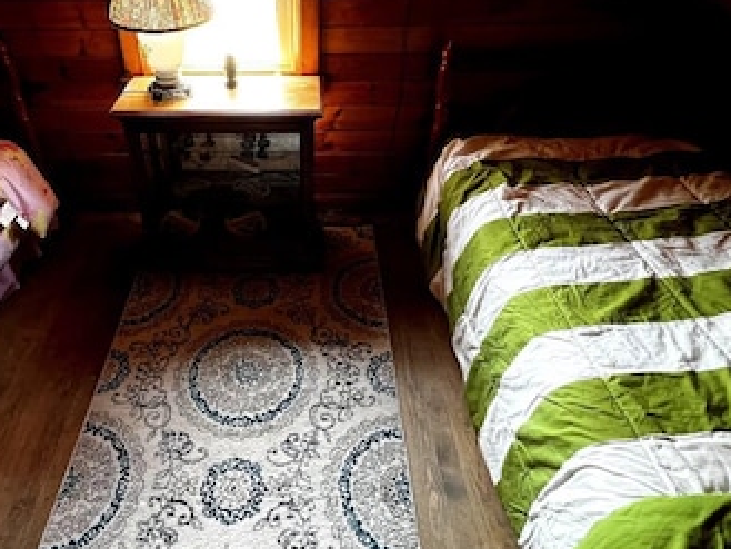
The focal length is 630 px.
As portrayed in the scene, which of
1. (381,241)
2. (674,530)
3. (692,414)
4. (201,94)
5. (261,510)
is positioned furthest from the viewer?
(381,241)

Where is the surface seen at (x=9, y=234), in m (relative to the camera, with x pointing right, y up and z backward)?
(-1.25, 0.14, -2.07)

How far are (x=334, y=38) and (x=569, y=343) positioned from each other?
4.55ft

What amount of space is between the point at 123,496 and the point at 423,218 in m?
1.41

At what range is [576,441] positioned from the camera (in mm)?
1427

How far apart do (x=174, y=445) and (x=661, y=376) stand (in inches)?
52.0

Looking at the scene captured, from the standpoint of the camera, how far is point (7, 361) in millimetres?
2085

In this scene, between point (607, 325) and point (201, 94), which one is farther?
point (201, 94)

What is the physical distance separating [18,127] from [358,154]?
141 centimetres

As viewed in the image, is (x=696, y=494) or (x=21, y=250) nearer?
(x=696, y=494)

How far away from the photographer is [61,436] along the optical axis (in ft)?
6.26

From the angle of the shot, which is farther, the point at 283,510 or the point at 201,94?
the point at 201,94

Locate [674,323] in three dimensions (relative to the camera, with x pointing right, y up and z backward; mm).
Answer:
(732, -101, -1659)

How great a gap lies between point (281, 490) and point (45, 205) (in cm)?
139

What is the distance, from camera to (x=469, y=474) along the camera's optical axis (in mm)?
1944

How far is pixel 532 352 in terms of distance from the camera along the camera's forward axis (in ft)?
5.32

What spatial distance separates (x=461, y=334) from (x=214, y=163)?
1261 millimetres

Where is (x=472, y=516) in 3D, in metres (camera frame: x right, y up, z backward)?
(0.27, -0.63, -1.85)

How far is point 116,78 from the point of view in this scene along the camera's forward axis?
2.31m

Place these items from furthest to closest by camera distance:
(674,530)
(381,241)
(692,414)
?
(381,241), (692,414), (674,530)

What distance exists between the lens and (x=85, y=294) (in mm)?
2351

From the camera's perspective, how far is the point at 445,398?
2.13 metres

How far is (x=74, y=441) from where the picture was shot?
1.90 metres
